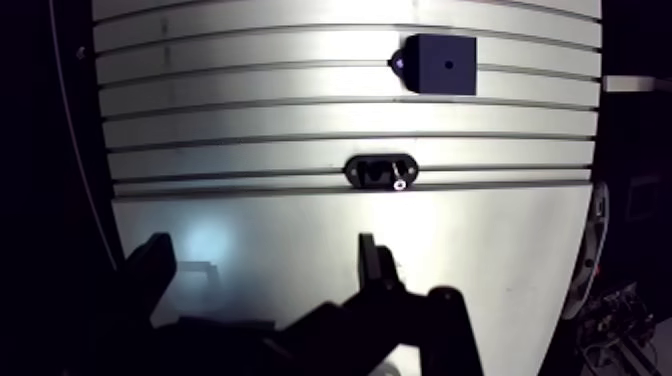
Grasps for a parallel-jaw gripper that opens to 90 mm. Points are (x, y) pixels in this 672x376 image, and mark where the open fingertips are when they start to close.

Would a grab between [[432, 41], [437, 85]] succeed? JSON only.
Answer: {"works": false, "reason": "too_narrow"}

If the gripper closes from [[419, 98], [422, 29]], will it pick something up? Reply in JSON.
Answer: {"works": true}

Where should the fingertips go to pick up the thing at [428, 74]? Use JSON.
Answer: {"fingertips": [[432, 29], [433, 98]]}

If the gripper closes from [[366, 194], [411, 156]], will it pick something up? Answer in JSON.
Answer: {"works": false, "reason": "slips"}

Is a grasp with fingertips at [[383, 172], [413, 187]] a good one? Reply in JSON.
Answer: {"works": false, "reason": "slips"}

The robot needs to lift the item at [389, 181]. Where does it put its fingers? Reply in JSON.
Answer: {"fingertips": [[362, 165], [414, 185]]}

